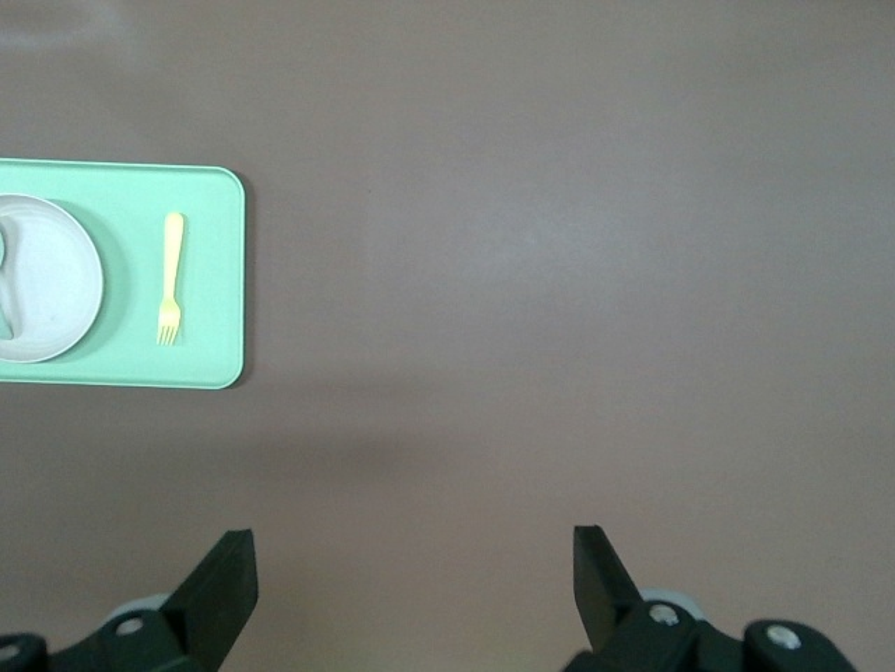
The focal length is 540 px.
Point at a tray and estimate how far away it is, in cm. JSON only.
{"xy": [119, 202], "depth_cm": 64.3}
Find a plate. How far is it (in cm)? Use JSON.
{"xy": [51, 269], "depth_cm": 64.6}
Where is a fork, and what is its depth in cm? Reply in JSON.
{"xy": [169, 311], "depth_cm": 65.3}
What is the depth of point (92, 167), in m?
0.640
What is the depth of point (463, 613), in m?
0.691
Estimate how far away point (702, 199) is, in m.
0.646
